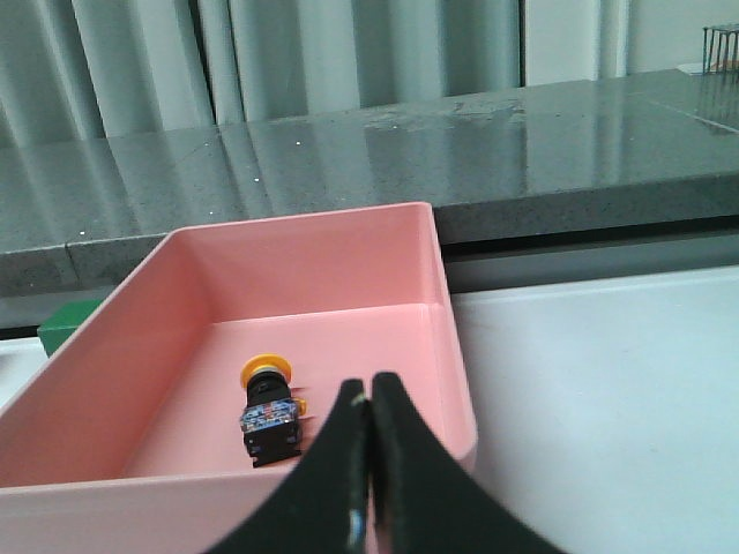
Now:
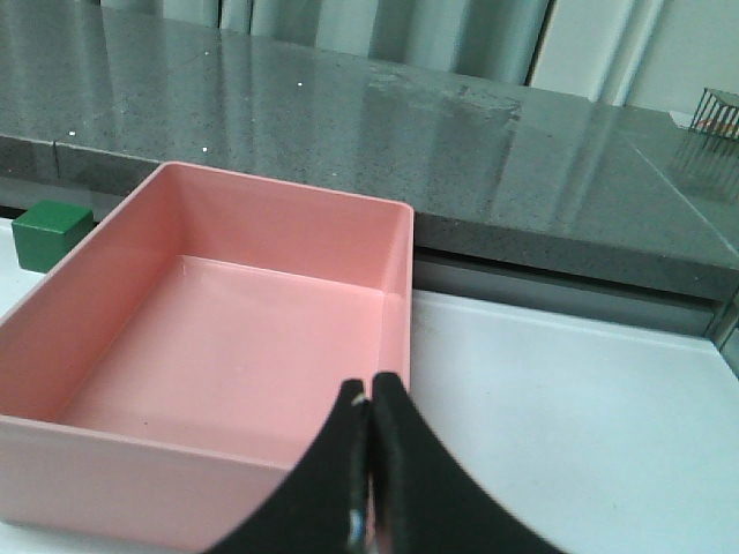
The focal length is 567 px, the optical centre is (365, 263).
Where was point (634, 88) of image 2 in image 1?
[632, 58]
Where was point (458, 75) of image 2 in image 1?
[451, 97]
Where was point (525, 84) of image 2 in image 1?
[521, 86]
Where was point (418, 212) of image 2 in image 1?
[437, 208]
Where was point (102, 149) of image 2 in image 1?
[112, 238]
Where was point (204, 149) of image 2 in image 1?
[211, 212]
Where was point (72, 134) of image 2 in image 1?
[82, 233]
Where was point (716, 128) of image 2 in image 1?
[730, 66]
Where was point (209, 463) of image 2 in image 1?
[245, 485]
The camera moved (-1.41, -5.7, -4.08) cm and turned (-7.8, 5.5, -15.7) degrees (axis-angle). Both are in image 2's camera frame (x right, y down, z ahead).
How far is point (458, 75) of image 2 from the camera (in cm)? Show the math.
In image 1: (451, 97)
Lens distortion: small
Corrected for the turn = (451, 97) rotated by (7.8, -5.5, 15.7) degrees = (453, 37)
Shift in y = 37 - 75 = -38 px
Pixels from centre = 37 - 263 = -226 px
Depth = (focal length * move down - pixels from centre * move ahead) / shift = (567 * (-5.7) - (-226) * (-4.08)) / (-38) = (-3231.9 - 922.08) / (-38) = -4153.98 / (-38) = 109.3 cm
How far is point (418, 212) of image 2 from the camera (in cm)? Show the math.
In image 1: (437, 208)
Lens distortion: small
Corrected for the turn = (437, 208) rotated by (7.8, -5.5, 15.7) degrees = (407, 145)
Shift in y = 145 - 212 = -67 px
Pixels from centre = 145 - 263 = -118 px
Depth = (focal length * move down - pixels from centre * move ahead) / shift = (567 * (-5.7) - (-118) * (-4.08)) / (-67) = (-3231.9 - 481.44) / (-67) = -3713.34 / (-67) = 55.4 cm
